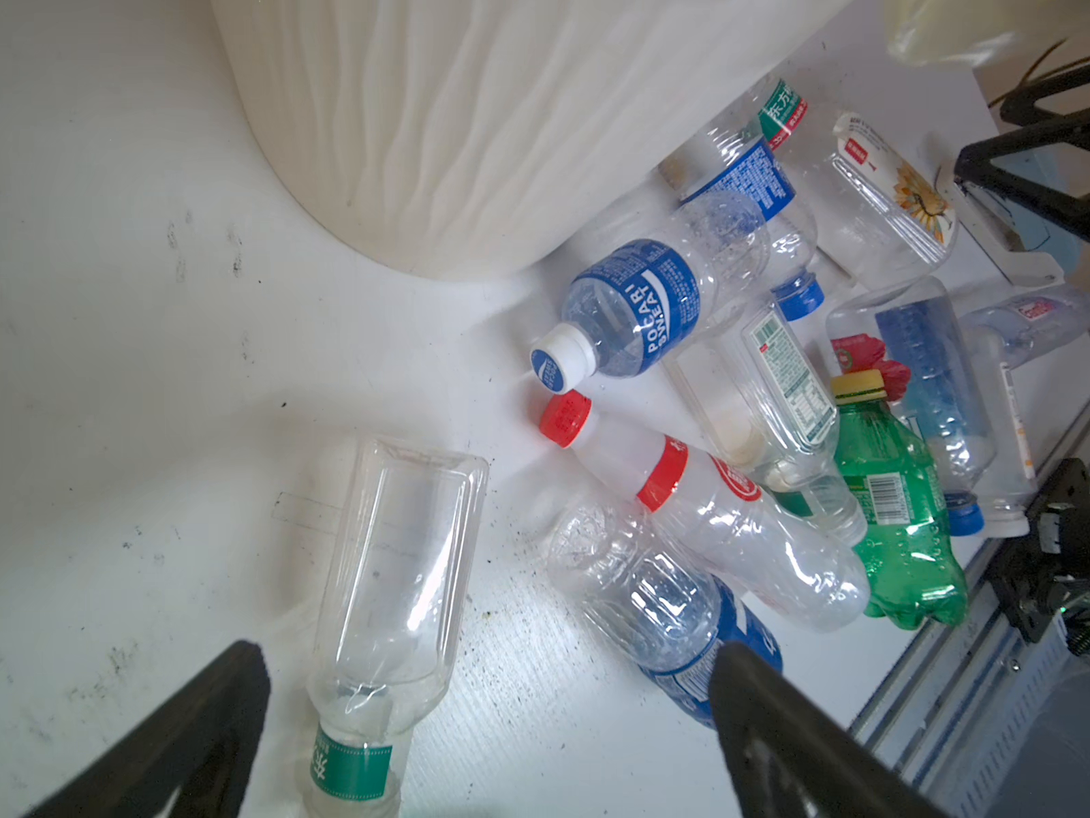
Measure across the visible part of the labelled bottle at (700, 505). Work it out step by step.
True size ≈ 20.2 cm
Edges: (550, 400), (859, 616)
Size in pixels = √((859 − 550)² + (616 − 400)²) = 377 px
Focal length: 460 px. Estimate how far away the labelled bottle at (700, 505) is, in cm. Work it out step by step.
Depth = focal length × true size / size in pixels = 460 × 20.2 / 377 = 24.6 cm
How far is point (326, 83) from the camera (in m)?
0.146
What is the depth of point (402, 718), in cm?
18.5
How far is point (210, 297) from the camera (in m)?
0.220
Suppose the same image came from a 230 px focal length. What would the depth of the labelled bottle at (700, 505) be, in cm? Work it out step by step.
Depth = focal length × true size / size in pixels = 230 × 20.2 / 377 = 12.3 cm
